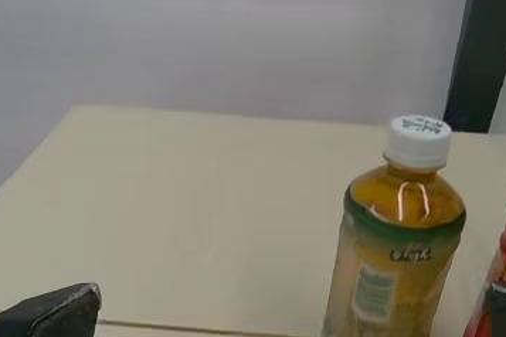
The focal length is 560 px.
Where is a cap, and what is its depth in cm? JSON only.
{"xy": [417, 139], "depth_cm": 25.2}
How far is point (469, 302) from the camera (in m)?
0.390
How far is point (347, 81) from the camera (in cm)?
79.1
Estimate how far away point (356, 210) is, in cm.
27.7
